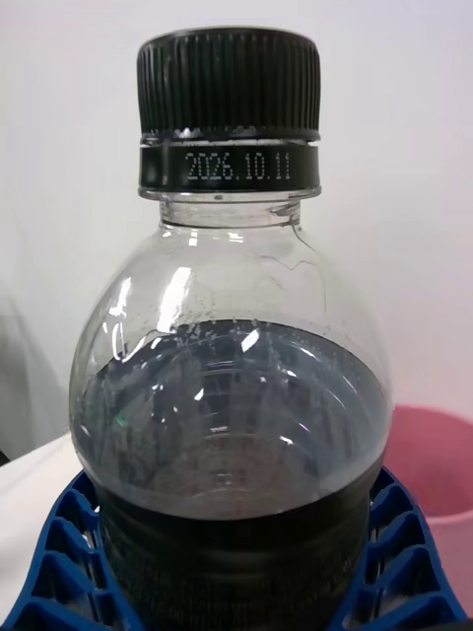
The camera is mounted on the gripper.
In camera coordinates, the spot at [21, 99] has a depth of 83.6 cm.
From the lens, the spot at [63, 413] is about 127.4 cm away.
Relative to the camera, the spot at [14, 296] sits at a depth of 125.3 cm.
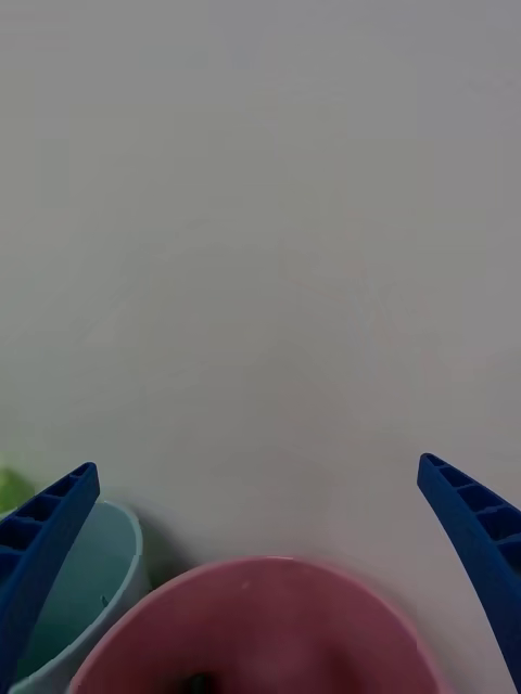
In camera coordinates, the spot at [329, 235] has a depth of 20.0 cm.
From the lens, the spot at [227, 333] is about 24.5 cm away.
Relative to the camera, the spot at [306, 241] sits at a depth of 20.6 cm.
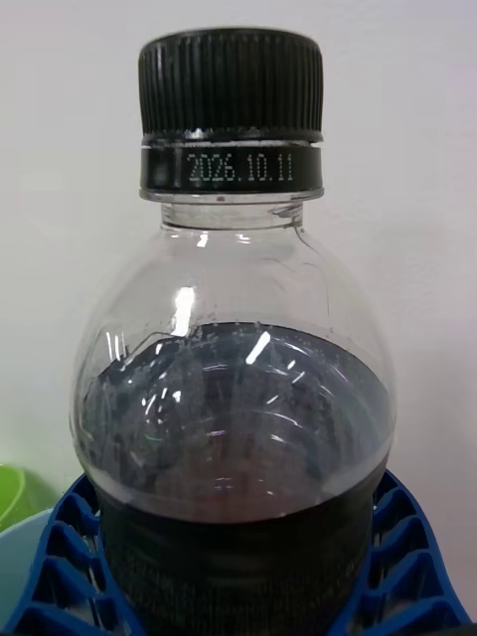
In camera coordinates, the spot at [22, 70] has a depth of 24.9 cm.
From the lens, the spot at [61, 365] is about 33.0 cm away.
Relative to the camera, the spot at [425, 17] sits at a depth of 19.0 cm.
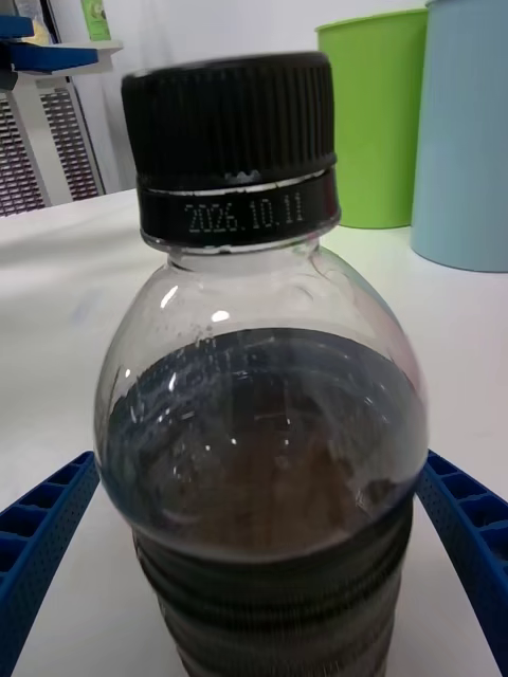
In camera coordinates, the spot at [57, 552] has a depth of 10.9 cm.
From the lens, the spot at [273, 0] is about 76.0 cm away.
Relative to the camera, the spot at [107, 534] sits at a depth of 20.3 cm.
